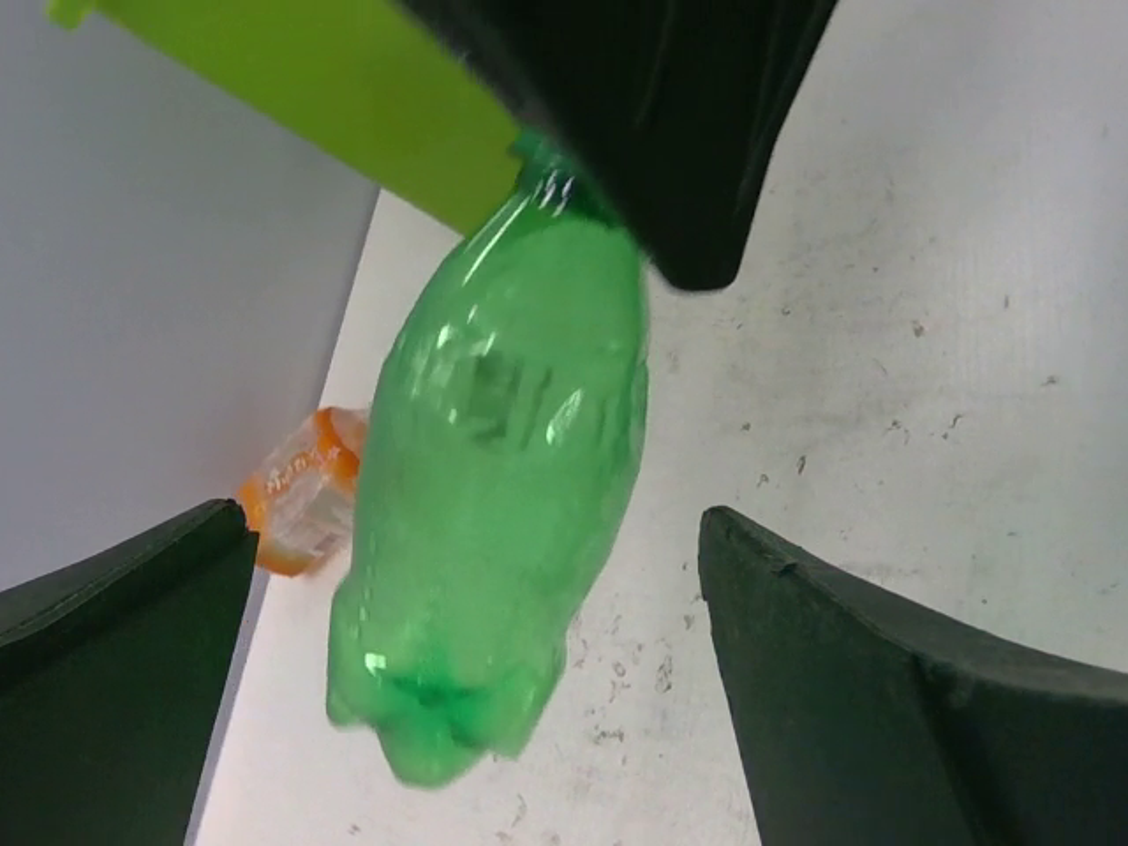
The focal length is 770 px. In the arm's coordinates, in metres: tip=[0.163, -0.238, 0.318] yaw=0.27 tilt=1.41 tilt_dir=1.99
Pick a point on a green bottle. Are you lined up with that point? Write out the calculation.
Green bottle: pixel (508, 409)
Spot straight below the gripper: (470, 519)
Offset right in the picture ≈ 0.017 m
Offset up in the picture ≈ 0.014 m
Picture right, in the arm's axes = (cos(yaw), sin(yaw)) = (cos(0.27), sin(0.27)) = (0.964, 0.267)
Picture up, in the arm's axes = (-sin(yaw), cos(yaw)) = (-0.267, 0.964)
Move = offset right * picture right + offset up * picture up = 0.017 * (0.964, 0.267) + 0.014 * (-0.267, 0.964) = (0.013, 0.018) m
New position = tip + move = (0.163, -0.238) + (0.013, 0.018) = (0.176, -0.220) m
Distance to move = sqrt(0.013^2 + 0.018^2) = 0.022 m
Lined up (within 0.02 m)? 0.022 >= 0.02, so no
